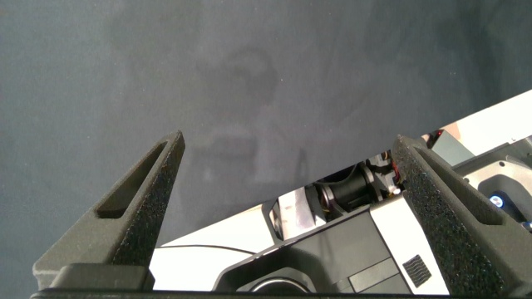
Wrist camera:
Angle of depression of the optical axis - 80 deg
